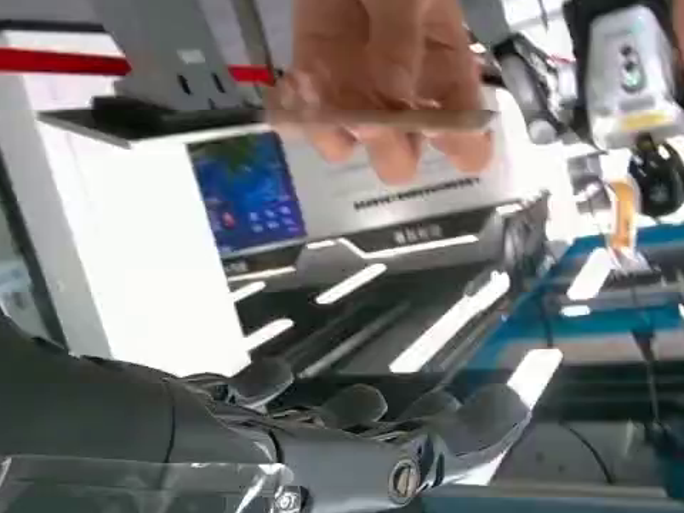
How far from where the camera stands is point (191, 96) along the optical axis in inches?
50.15

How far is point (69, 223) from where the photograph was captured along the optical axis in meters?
2.906

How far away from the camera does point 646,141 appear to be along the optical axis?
171.8cm

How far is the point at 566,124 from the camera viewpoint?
1.821 meters

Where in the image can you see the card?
[388, 123]

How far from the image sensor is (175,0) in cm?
131.0

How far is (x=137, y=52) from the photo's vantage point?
1271mm
